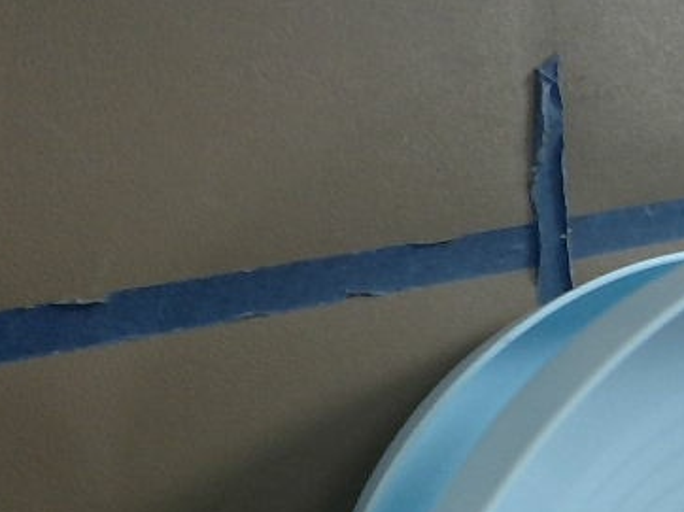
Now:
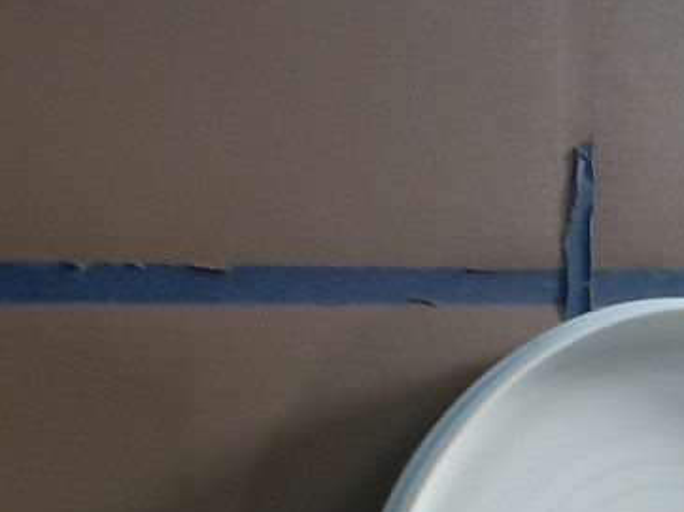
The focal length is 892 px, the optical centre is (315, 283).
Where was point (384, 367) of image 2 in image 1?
[323, 384]
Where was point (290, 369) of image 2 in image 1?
[204, 408]
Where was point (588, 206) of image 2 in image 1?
[558, 141]
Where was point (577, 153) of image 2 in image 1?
[539, 76]
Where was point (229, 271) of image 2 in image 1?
[107, 300]
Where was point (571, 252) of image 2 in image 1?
[541, 200]
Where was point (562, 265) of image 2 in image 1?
[530, 219]
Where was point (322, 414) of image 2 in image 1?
[252, 454]
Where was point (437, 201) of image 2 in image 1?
[367, 165]
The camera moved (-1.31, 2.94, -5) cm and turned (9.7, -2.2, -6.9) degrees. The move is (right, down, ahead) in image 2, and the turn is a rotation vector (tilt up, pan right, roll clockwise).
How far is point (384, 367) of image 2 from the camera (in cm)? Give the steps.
Match in image 1: (323, 384)
Lens distortion: small
With the camera's turn undone = (323, 384) rotated by (-9.7, 2.2, 6.9) degrees = (336, 544)
Disparity in y = 544 - 367 = 177 px
Pixels from centre = 544 - 283 = 261 px
Depth = (focal length * move down - pixels from centre * move ahead) / disparity = (892 * 2.94 - 261 * (-5)) / 177 = (2622.48 - (-1305)) / 177 = 3927.48 / 177 = 22.2 cm
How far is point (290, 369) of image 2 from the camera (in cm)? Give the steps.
Match in image 1: (204, 408)
Lens distortion: small
With the camera's turn undone = (204, 408) rotated by (-9.7, 2.2, 6.9) degrees = (211, 553)
Disparity in y = 553 - 369 = 184 px
Pixels from centre = 553 - 283 = 270 px
Depth = (focal length * move down - pixels from centre * move ahead) / disparity = (892 * 2.94 - 270 * (-5)) / 184 = (2622.48 - (-1350)) / 184 = 3972.48 / 184 = 21.6 cm
